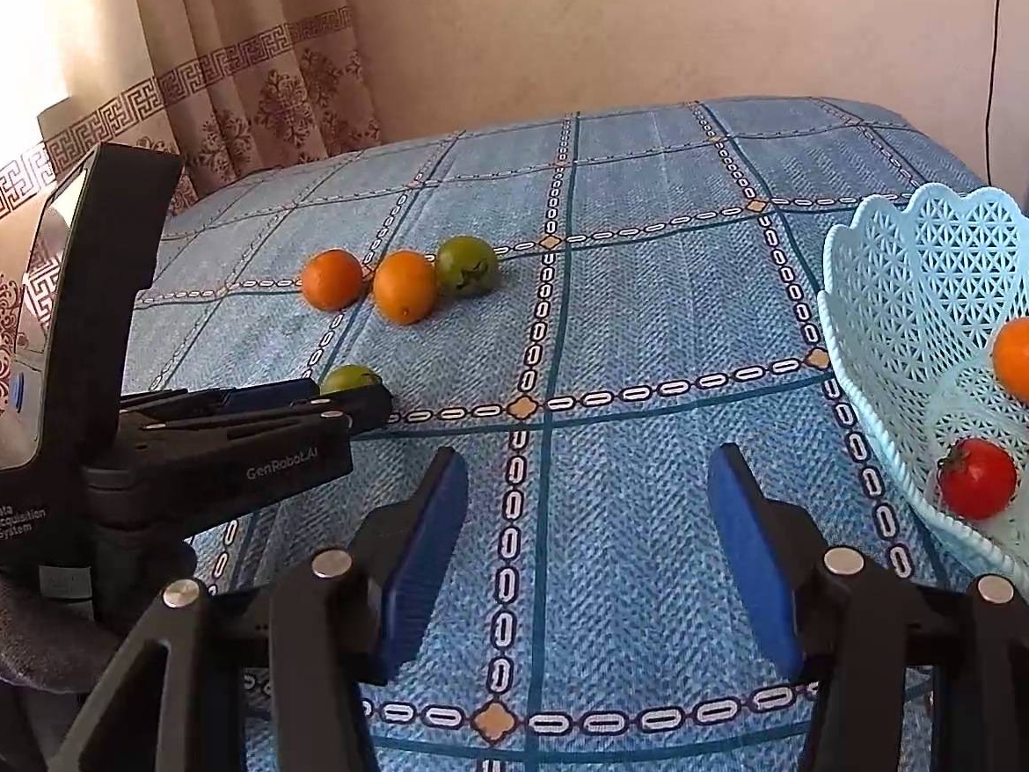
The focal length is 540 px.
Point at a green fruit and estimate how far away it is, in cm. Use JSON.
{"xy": [468, 267], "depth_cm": 27.6}
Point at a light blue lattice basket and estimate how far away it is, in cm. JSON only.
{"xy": [923, 283], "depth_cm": 19.8}
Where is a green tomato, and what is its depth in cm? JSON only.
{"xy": [340, 378], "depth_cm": 21.5}
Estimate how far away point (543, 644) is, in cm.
14.3
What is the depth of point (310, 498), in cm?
19.5
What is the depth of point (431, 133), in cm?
117.1
